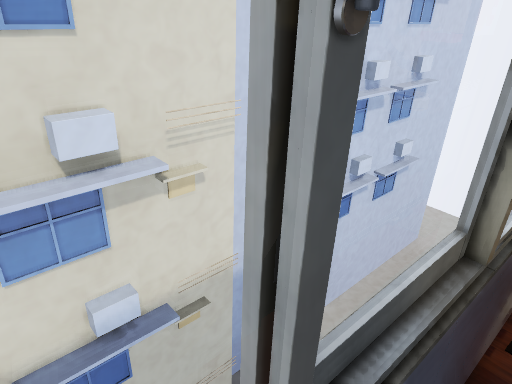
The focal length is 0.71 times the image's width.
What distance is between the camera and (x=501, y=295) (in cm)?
142.8

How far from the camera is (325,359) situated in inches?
23.39

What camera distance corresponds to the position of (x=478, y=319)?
1221 millimetres

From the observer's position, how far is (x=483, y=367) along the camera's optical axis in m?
1.771

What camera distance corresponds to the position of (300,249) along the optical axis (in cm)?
33.7

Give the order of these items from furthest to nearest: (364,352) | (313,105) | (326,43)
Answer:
1. (364,352)
2. (313,105)
3. (326,43)

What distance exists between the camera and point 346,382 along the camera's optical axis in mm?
653

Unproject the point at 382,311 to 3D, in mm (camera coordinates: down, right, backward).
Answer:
(226, 239, -704)

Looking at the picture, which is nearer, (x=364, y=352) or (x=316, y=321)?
(x=316, y=321)

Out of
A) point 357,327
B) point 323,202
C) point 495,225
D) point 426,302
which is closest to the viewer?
point 323,202

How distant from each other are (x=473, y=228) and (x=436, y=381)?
1.551 feet

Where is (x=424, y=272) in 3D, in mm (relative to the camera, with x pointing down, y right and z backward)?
(174, 364, -804)

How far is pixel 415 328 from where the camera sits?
0.770 metres

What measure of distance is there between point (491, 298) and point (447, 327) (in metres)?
0.575

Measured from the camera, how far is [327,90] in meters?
0.275

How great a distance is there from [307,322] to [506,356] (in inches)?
77.99

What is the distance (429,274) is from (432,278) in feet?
0.134

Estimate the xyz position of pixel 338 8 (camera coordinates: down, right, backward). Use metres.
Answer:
(-0.121, 0.054, -0.244)

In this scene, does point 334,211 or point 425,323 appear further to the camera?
point 425,323

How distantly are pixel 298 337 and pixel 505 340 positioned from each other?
206.9 cm

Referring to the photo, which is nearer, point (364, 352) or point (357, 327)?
point (357, 327)

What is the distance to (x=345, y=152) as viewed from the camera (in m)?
0.323

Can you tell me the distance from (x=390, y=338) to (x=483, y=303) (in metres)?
0.613
